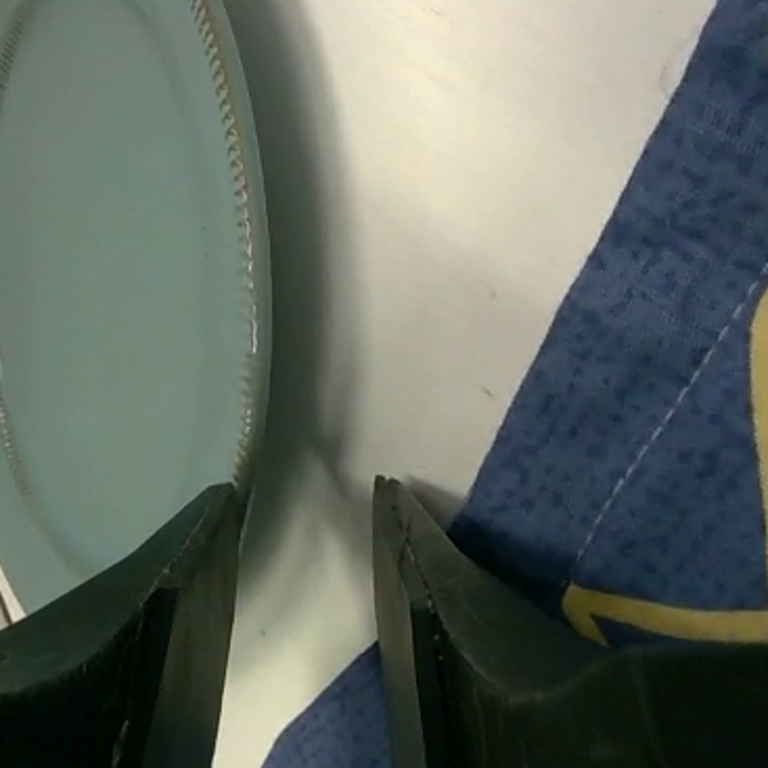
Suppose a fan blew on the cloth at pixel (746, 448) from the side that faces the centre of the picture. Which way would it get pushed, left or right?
right
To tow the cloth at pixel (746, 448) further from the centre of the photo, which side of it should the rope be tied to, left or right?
right
